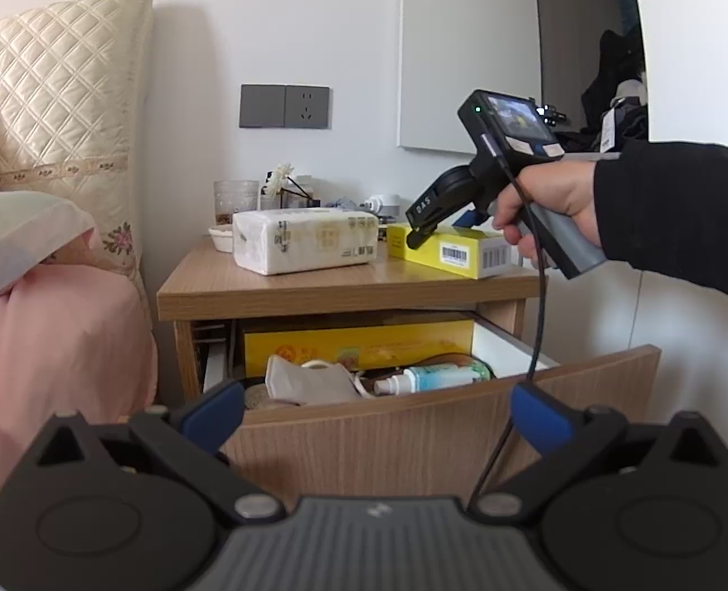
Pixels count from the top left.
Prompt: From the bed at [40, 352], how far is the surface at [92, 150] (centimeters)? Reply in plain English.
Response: Around 39.6 cm.

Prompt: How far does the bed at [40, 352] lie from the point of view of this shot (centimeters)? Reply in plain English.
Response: Depth: 27.6 cm.

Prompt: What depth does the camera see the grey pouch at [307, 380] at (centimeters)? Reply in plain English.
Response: The depth is 37.1 cm.

